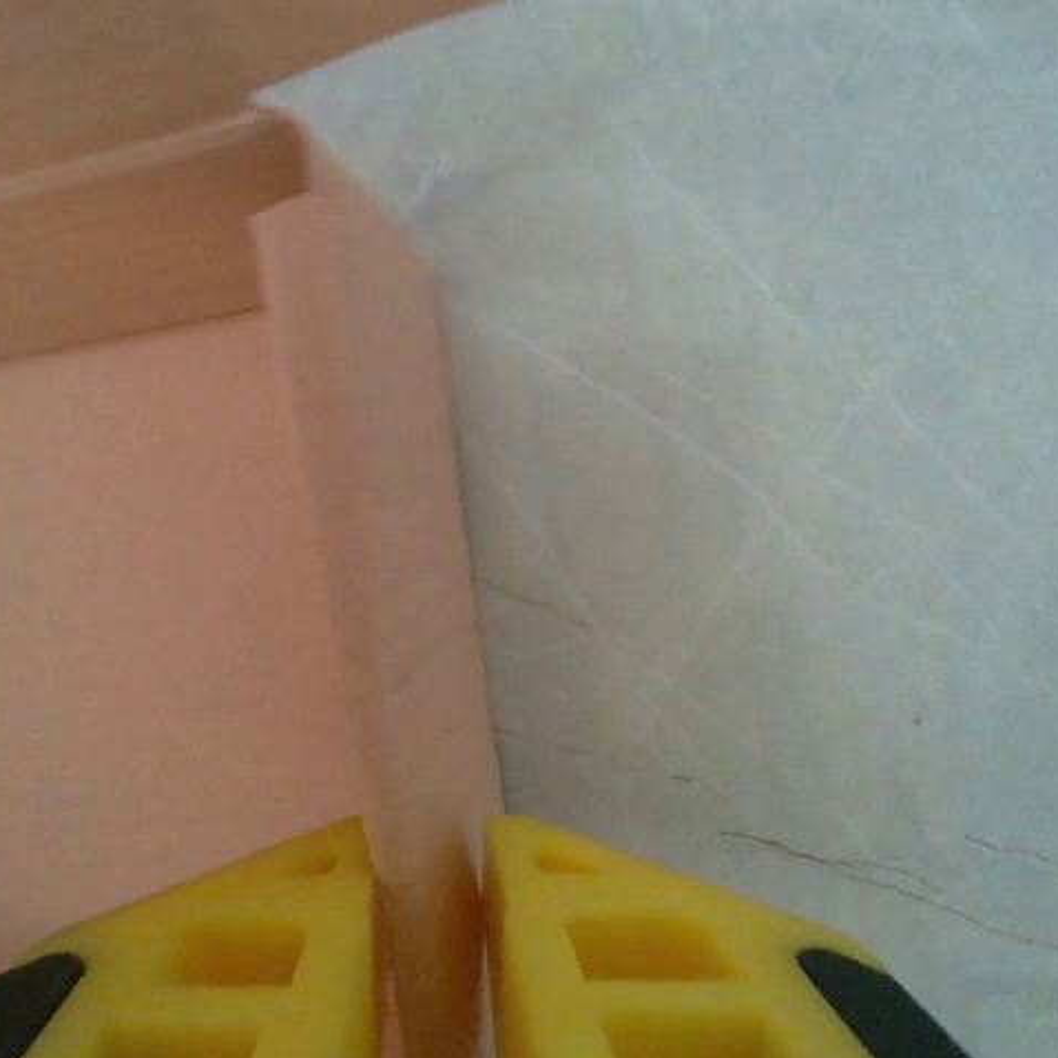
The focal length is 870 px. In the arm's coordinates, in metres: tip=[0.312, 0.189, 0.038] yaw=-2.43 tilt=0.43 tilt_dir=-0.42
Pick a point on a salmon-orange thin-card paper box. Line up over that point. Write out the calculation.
Salmon-orange thin-card paper box: at (102, 598)
Where the gripper would land: (437, 862)
Offset right in the picture ≈ -0.053 m
Offset up in the picture ≈ 0.024 m
Picture right, in the arm's axes = (cos(yaw), sin(yaw)) = (cos(-2.43), sin(-2.43)) = (-0.757, -0.653)
Picture up, in the arm's axes = (-sin(yaw), cos(yaw)) = (0.653, -0.757)
Move = offset right × picture right + offset up × picture up = -0.053 × (-0.757, -0.653) + 0.024 × (0.653, -0.757) = (0.056, 0.016) m
New position = tip + move = (0.312, 0.189) + (0.056, 0.016) = (0.368, 0.205) m
Length of the move = √(0.056² + 0.016²) = 0.058 m
Lined up already (within 0.02 m)? 0.058 ≥ 0.02, so no
